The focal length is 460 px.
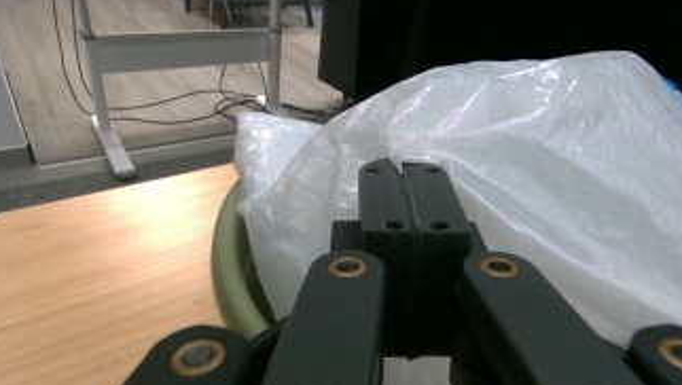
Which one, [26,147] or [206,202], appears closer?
[206,202]

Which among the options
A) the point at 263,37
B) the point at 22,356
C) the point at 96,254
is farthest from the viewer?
the point at 263,37

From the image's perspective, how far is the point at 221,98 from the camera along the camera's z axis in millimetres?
2325

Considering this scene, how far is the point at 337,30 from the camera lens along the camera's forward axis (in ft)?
6.72

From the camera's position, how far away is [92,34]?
5.462ft

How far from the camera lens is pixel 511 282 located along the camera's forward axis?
0.07 m

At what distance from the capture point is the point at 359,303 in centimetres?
6.6

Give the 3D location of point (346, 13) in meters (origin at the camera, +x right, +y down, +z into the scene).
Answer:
(0.025, -0.740, 1.933)

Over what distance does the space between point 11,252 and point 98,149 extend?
1495 millimetres

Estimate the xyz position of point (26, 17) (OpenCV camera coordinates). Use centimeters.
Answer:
(-192.7, -107.1, 298.2)

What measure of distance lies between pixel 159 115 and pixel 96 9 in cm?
176.3

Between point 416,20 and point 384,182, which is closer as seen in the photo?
point 384,182

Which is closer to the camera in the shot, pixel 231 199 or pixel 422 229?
pixel 422 229

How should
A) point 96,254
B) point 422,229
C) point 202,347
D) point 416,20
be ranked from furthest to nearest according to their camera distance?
1. point 416,20
2. point 96,254
3. point 422,229
4. point 202,347

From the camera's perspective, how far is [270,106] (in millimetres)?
2226

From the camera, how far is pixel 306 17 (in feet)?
12.73

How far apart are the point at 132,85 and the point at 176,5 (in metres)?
1.70

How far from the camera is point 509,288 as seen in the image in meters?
0.07

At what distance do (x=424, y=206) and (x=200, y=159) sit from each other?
1.85 m

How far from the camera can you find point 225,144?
1964 mm

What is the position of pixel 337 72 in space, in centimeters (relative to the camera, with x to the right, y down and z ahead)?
(-1.1, -55.2, 215.6)

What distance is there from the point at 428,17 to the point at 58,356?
1483mm
